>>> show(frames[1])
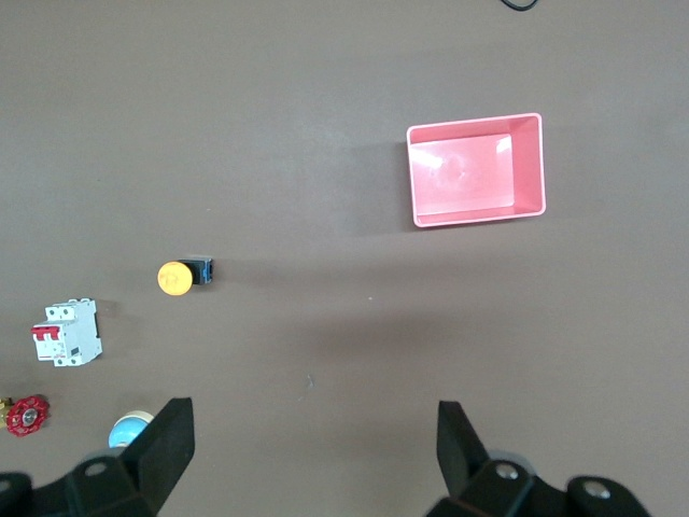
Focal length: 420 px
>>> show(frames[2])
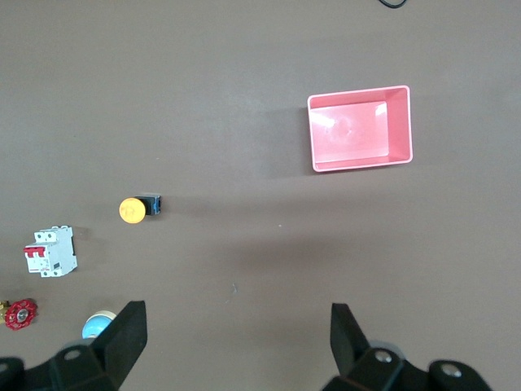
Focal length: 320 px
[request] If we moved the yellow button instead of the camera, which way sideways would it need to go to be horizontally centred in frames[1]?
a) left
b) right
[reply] b) right
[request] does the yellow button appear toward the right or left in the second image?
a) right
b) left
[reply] b) left
